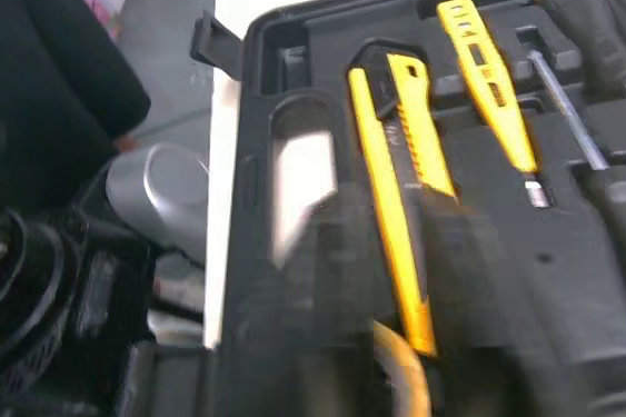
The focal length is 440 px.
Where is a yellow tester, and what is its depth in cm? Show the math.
Pixel: (483, 68)
Opposite edges: (479, 110), (515, 96)
Size in pixels = sqrt((515 - 479)^2 + (110 - 96)^2) = 39 px
Physical size: about 1.7 cm
Distance = focal length * physical size / size in pixels = 440 * 1.7 / 39 = 19.2 cm
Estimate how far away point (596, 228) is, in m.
0.142
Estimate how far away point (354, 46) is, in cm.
21.9
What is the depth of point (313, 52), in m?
0.221
